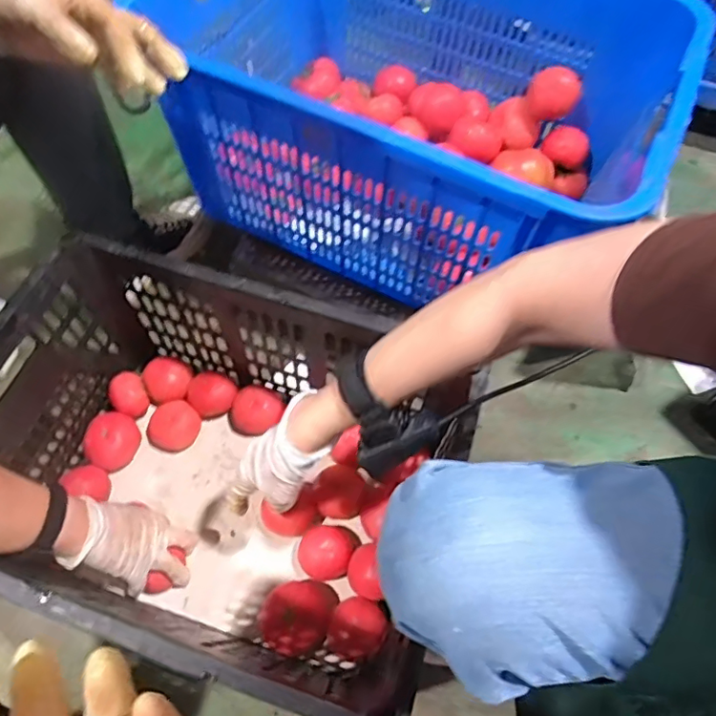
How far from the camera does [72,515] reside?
0.57 m

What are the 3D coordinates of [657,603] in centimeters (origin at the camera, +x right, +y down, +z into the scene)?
(17.2, 14.1, 30.7)

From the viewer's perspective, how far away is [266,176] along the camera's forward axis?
0.71 metres

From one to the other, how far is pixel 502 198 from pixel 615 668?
389 mm

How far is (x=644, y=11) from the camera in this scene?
665mm

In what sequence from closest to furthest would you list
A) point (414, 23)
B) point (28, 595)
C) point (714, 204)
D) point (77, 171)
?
point (28, 595)
point (77, 171)
point (414, 23)
point (714, 204)

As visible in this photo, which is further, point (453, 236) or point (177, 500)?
point (177, 500)

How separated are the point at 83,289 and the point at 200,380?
0.674 feet

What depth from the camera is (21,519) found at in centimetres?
50.7

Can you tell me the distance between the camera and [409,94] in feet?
2.82

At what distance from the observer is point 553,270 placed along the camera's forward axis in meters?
0.33

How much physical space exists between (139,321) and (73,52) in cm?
38.5

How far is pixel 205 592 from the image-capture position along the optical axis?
0.70 meters

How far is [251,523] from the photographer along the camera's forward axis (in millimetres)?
748

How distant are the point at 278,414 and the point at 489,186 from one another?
0.44m

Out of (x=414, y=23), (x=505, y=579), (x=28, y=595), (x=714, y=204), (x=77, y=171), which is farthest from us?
(x=714, y=204)

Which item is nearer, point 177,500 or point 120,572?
point 120,572

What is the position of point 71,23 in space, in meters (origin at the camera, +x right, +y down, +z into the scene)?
(-0.232, -0.271, 0.432)

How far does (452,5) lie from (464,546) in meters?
0.83

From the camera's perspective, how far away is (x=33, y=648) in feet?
0.67

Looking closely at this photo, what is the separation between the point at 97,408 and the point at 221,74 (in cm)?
48.8

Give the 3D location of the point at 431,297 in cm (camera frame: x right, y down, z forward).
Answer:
(10.2, -8.5, 74.7)

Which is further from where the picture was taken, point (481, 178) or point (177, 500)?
point (177, 500)
